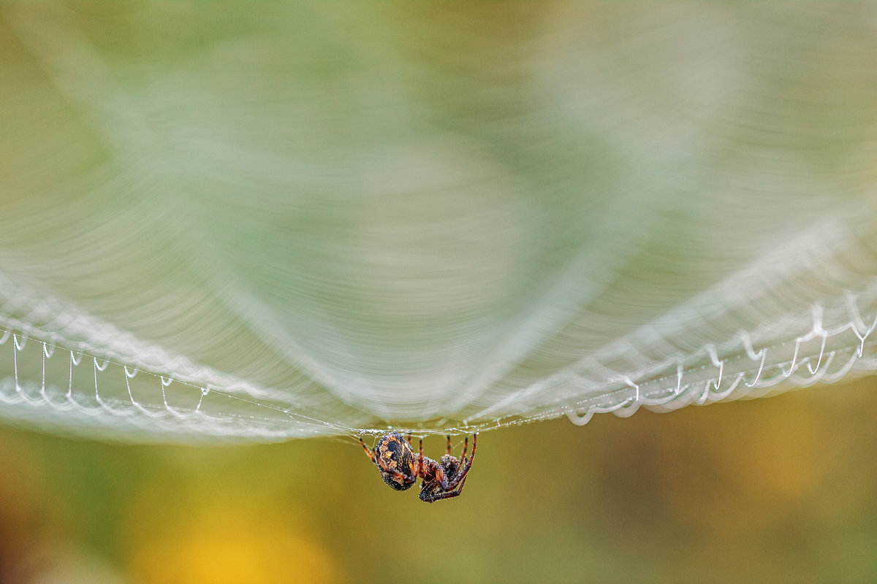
Relative to the camera, the spider @ (421, 466) sits at a depth of 10.6 cm.
Along the camera's viewing axis, the spot at pixel (602, 243) is 8.0 cm out.
A string stretched from the spot at pixel (390, 342) to the spider @ (421, 466) would measure 2.1 cm.
The spot at pixel (501, 469) lies at roughly 14.9 cm from the camera.
The camera's distance to the spot at pixel (301, 490) is greater than its distance to the spot at pixel (390, 342) by 5.5 cm.
A string stretched from the spot at pixel (602, 243) to the spot at pixel (301, 490) would measure 8.8 cm.
